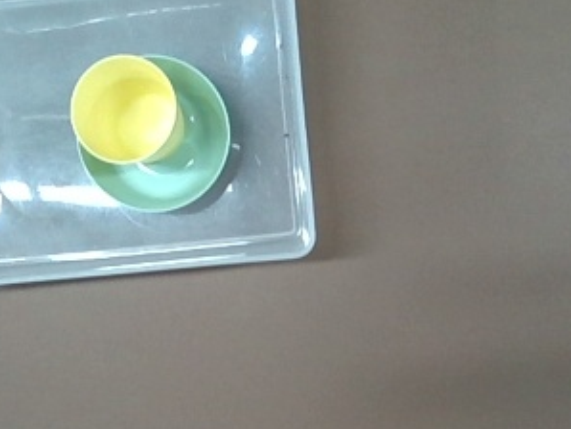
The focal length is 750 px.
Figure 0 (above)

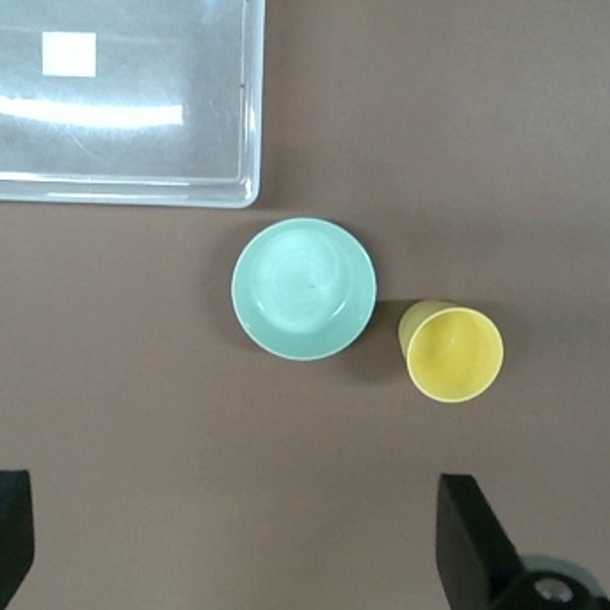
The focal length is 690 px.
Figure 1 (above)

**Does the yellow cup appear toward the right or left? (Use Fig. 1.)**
Right

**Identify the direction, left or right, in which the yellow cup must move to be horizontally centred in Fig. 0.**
Right

